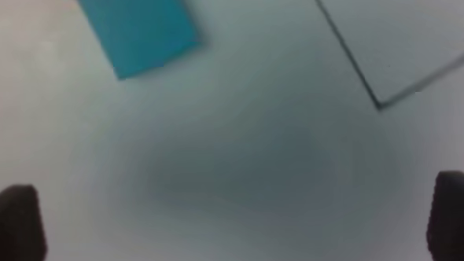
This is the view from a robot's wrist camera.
What's the left/right, up/down, in/out move that gets the jaws onto the cyan block seen at 136,12?
0.038 meters left, 0.022 meters up and 0.109 meters forward.
